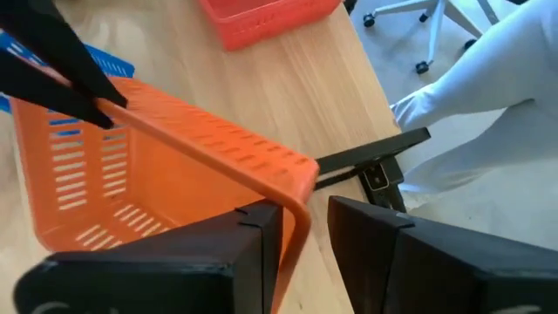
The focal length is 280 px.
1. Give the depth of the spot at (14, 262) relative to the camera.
323 mm.
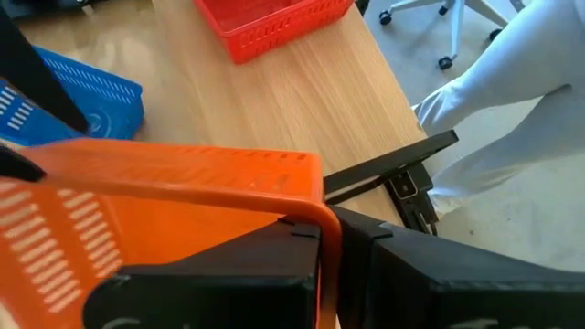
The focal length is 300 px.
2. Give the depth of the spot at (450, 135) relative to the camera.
278 mm.
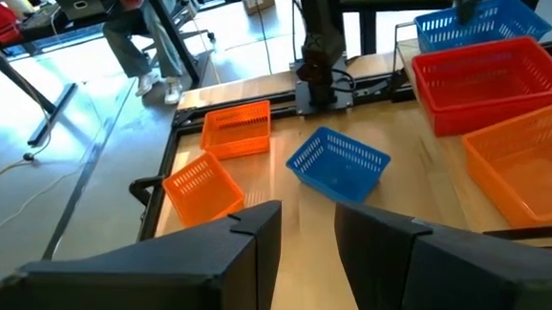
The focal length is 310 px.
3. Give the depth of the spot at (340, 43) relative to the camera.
619 mm.
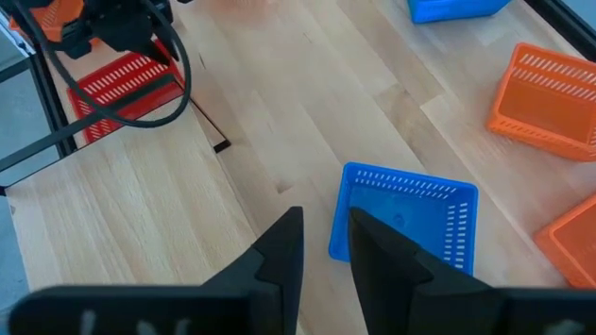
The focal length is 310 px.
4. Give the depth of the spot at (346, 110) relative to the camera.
454 mm.
